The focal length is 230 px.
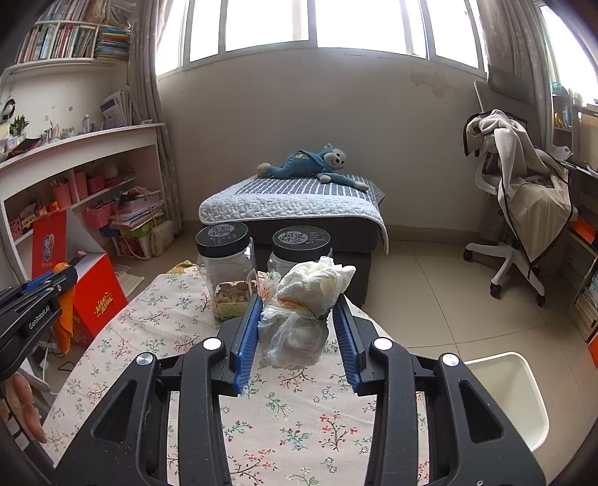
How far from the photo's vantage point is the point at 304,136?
107.6 centimetres

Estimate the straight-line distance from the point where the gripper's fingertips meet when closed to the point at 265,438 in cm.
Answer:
22.8

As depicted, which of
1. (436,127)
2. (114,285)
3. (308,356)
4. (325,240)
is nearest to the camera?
(308,356)

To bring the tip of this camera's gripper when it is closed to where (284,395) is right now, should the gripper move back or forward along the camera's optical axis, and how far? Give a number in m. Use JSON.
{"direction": "forward", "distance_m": 0.144}

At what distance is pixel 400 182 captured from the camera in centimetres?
111.3

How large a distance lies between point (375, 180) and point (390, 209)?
18.5 cm

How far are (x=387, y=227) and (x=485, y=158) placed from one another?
68.6 cm

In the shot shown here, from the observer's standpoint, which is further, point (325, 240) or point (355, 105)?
point (355, 105)

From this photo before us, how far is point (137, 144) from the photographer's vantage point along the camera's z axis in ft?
2.947

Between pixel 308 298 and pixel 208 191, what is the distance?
1340mm

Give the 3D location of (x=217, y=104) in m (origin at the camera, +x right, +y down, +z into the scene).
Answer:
(-0.446, -0.763, 1.037)

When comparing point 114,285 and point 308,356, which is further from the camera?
point 114,285

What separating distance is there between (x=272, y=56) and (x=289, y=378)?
1.314m

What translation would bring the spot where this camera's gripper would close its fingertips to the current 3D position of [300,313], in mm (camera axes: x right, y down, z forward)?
(-1, -5, -26)

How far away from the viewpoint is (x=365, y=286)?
0.700 meters

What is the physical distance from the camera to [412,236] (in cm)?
122.3

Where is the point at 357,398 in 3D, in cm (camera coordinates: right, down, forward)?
(8.0, 21.4, 26.2)

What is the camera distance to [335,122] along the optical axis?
1024mm

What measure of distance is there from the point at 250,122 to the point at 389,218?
91.6 centimetres

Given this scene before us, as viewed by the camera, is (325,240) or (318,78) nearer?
(325,240)

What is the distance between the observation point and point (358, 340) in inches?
3.12

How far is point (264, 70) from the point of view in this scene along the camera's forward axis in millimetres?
932

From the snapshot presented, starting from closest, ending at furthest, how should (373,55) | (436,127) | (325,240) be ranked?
(325,240), (373,55), (436,127)

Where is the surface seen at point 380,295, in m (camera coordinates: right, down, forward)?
(0.316, 0.196, 0.845)

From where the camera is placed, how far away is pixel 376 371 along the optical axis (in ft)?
0.218

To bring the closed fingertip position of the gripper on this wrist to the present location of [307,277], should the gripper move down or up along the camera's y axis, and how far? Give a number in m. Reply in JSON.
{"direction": "up", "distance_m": 0.022}

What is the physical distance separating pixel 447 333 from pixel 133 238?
5.053ft
